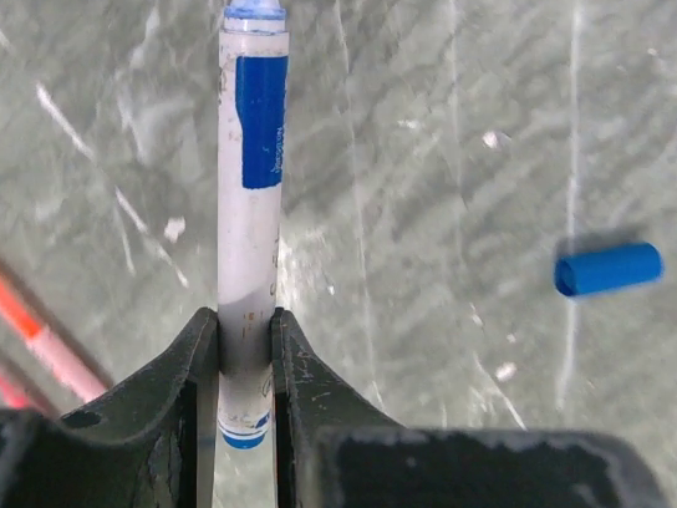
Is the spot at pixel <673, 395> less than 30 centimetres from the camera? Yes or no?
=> yes
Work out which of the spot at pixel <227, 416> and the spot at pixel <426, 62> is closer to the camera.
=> the spot at pixel <227, 416>
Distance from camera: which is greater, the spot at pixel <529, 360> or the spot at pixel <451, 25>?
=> the spot at pixel <529, 360>
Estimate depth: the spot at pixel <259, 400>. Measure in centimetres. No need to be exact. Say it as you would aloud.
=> fourteen centimetres
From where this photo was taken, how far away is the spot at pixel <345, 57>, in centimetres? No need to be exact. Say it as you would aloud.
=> seventeen centimetres
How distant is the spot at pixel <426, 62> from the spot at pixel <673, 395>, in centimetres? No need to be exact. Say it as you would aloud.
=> eighteen centimetres
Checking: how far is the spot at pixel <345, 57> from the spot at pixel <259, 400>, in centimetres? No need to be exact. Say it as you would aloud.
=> eleven centimetres
